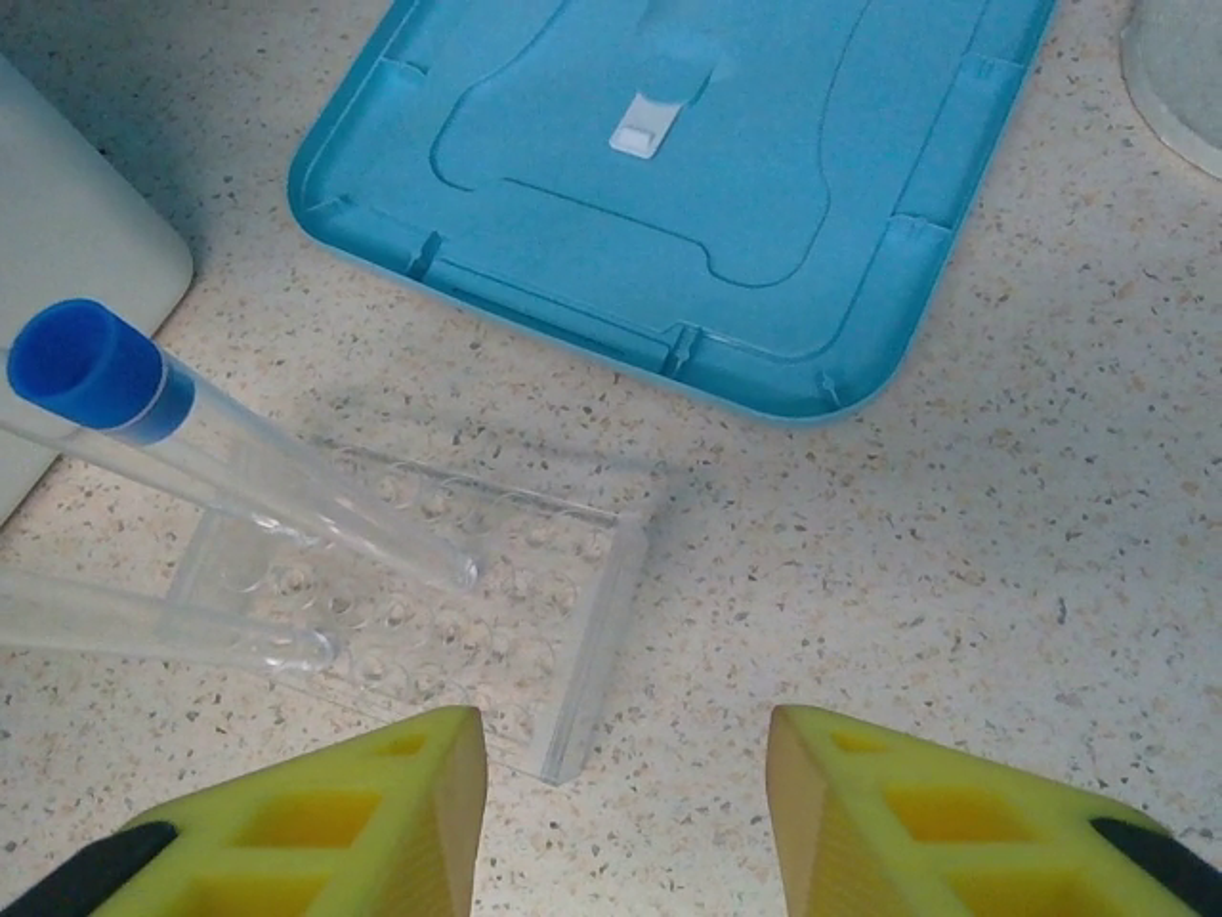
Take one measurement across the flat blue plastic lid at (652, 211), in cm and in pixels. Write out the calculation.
True size ≈ 25.2 cm
Edge pixels: (293, 211), (967, 211)
Size in the image = 967 − 293 = 674 px
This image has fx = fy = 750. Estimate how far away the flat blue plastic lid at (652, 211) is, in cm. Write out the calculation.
Depth = focal length × true size ÷ size in the image = 750 × 25.2 ÷ 674 = 28.0 cm
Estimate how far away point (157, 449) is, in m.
0.112
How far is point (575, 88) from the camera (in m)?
0.299
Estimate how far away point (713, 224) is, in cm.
27.2
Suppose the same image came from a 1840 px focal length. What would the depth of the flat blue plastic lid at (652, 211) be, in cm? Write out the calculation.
Depth = focal length × true size ÷ size in the image = 1840 × 25.2 ÷ 674 = 68.8 cm
